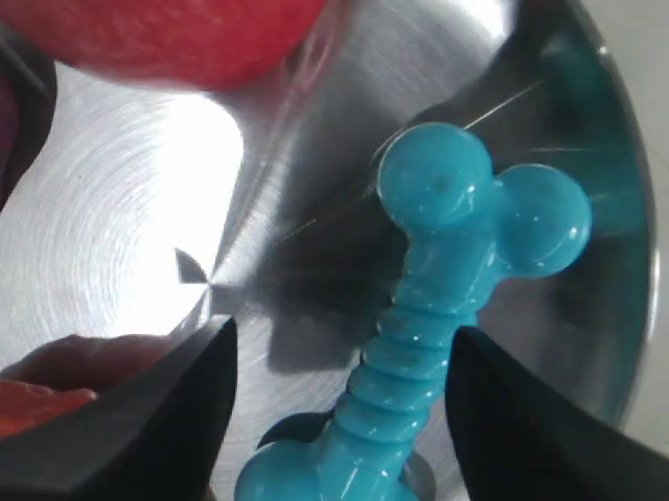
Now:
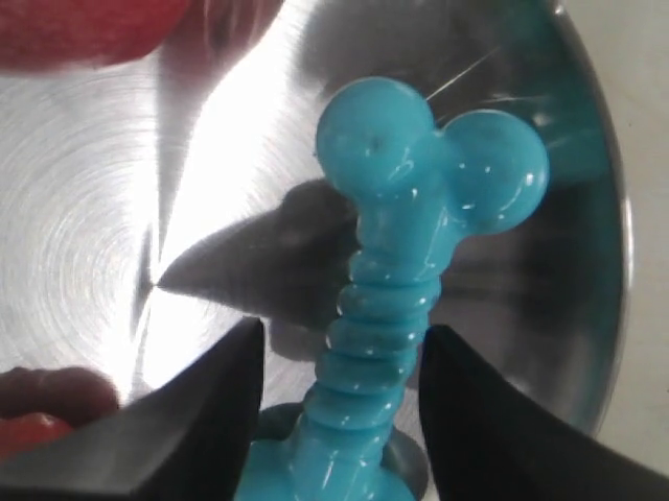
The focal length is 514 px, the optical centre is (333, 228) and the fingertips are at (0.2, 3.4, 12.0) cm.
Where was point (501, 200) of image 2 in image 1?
[544, 249]
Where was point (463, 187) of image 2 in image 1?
[512, 232]
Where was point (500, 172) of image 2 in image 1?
[547, 223]
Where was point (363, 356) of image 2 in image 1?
[397, 374]
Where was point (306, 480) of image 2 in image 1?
[332, 482]
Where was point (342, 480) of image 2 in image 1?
[363, 487]
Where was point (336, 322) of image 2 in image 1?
[375, 340]
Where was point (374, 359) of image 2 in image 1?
[407, 379]
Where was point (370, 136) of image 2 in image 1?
[433, 177]
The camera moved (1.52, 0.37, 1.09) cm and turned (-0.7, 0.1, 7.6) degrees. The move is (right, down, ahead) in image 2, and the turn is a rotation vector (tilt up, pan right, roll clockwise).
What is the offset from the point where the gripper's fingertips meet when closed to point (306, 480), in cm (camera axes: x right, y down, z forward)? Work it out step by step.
Match in image 1: (332, 482)
Lens distortion: small
With the camera's turn undone = (332, 482) rotated by (0.7, -0.1, -7.6) degrees = (364, 472)
Shift in x = 364 - 306 = 58 px
Pixels from centre = 364 - 333 = 31 px
Depth = (focal length * move right - pixels from centre * move ahead) / shift = (514 * 1.52 - 31 * 1.09) / 58 = (781.28 - 33.79) / 58 = 747.49 / 58 = 12.9 cm
Right of the camera = (x - centre x) * depth / focal length = (306 - 333) * 12.9 / 514 = -0.7 cm
Down from the camera = (y - centre y) * depth / focal length = (480 - 228) * 12.9 / 514 = 6.3 cm
Offset = (right, down, depth) - fingertips = (-0.7, 6.3, 12.9) - (0.2, 3.4, 12.0) = (-0.9, 2.9, 0.9) cm
Would closing now pinch that exact spot? no
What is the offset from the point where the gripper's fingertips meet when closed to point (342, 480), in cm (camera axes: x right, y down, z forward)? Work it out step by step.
Match in image 1: (363, 487)
Lens distortion: small
With the camera's turn undone = (363, 487) rotated by (0.7, -0.1, -7.6) degrees = (395, 473)
Shift in x = 395 - 342 = 53 px
Pixels from centre = 395 - 333 = 62 px
Depth = (focal length * move right - pixels from centre * move ahead) / shift = (514 * 1.52 - 62 * 1.09) / 53 = (781.28 - 67.58) / 53 = 713.7 / 53 = 13.5 cm
Right of the camera = (x - centre x) * depth / focal length = (342 - 333) * 13.5 / 514 = 0.2 cm
Down from the camera = (y - centre y) * depth / focal length = (480 - 228) * 13.5 / 514 = 6.6 cm
Offset = (right, down, depth) - fingertips = (0.2, 6.6, 13.5) - (0.2, 3.4, 12.0) = (0.0, 3.2, 1.5) cm
Would closing now pinch that exact spot? no
